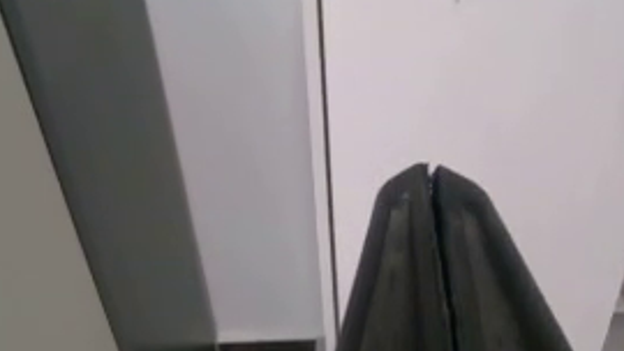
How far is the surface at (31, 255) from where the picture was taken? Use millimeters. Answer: About 594 mm
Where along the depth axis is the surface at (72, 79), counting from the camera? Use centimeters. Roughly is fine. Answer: About 55 cm
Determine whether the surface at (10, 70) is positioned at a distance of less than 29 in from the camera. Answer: Yes
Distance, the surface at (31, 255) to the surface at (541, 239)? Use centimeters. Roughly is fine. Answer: About 39 cm
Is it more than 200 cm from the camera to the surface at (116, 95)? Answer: No
